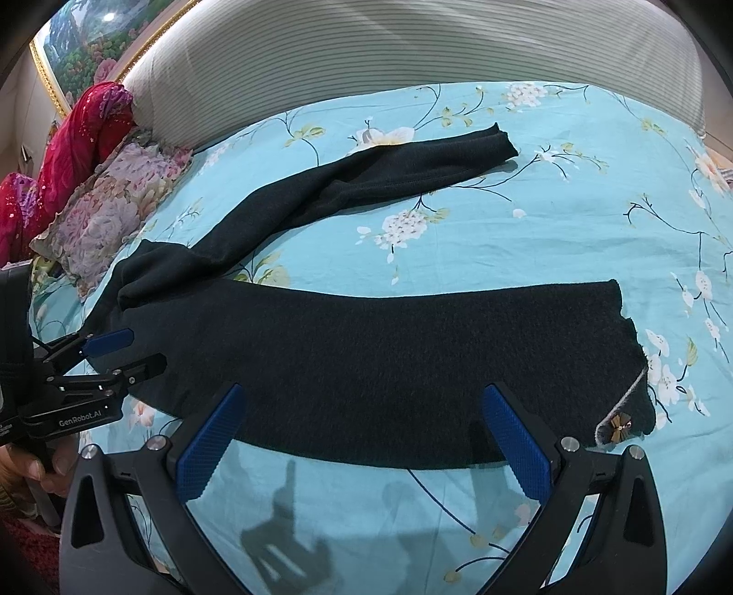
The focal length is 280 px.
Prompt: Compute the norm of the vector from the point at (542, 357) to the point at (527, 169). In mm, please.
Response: ~211 millimeters.

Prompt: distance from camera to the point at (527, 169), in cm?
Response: ~23.9 centimeters.

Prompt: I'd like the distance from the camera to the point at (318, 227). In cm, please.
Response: ~28.9 centimeters.

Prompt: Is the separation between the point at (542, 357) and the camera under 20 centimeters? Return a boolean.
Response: True

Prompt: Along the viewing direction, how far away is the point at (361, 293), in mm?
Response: ~226 millimeters.

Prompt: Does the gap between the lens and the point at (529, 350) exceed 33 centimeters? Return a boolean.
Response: False

